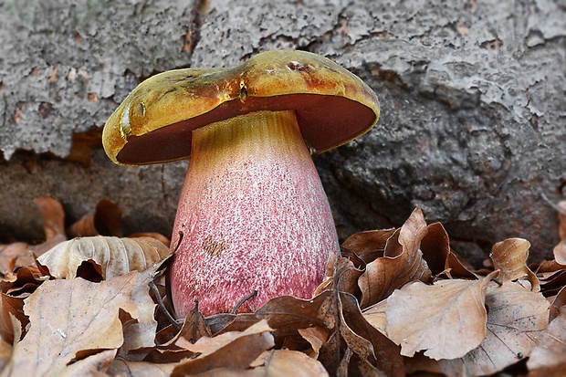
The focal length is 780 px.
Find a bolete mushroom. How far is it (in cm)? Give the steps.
Pixel: (245, 171)
Edges: (228, 310), (261, 53)
Span in the image = √((261 − 228)² + (310 − 53)²) = 259 px
True span ≈ 11.4 cm
Depth = focal length × true span / span in the image = 780 × 11.4 / 259 = 34.3 cm
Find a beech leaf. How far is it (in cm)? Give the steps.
Pixel: (103, 256)
Edges: (37, 260), (170, 251)
Span in the image = √((170 − 37)² + (260 − 251)²) = 133 px
True span ≈ 6.5 cm
Depth = focal length × true span / span in the image = 780 × 6.5 / 133 = 38.1 cm
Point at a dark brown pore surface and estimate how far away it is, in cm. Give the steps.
Pixel: (307, 107)
Edges: (120, 151), (372, 110)
Span in the image = √((372 − 120)² + (151 − 110)²) = 255 px
True span ≈ 12.3 cm
Depth = focal length × true span / span in the image = 780 × 12.3 / 255 = 37.6 cm
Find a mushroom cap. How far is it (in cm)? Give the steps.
Pixel: (239, 94)
Edges: (108, 121), (368, 89)
Span in the image = √((368 − 108)² + (121 − 89)²) = 262 px
True span ≈ 11.0 cm
Depth = focal length × true span / span in the image = 780 × 11.0 / 262 = 32.7 cm
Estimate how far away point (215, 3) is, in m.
0.45
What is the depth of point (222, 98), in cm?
31.6
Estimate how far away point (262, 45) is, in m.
0.43
